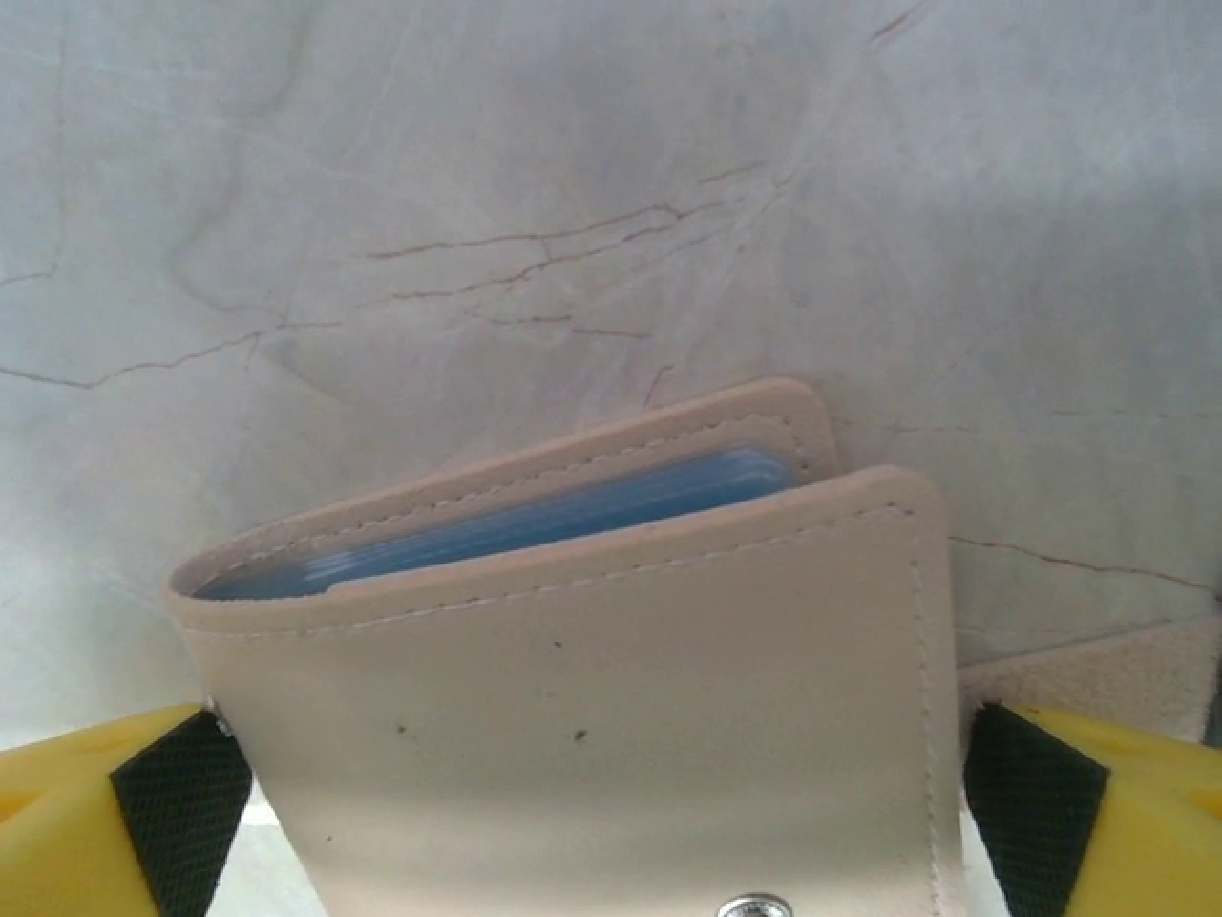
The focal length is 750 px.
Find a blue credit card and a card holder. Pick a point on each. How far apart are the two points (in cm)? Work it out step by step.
Blue credit card: pixel (745, 472), depth ≈ 7.8 cm
Card holder: pixel (680, 707), depth ≈ 7.7 cm
Offset in the image plane ≈ 2.5 cm
Depth offset = 7.8 - 7.7 = 0.1 cm
Straight-line distance = √(offset in the image plane² + depth offset²) = √(2.5² + 0.1²) = 2.5 cm
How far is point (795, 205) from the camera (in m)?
0.07
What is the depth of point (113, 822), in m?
0.07
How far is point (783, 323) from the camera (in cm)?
7.5
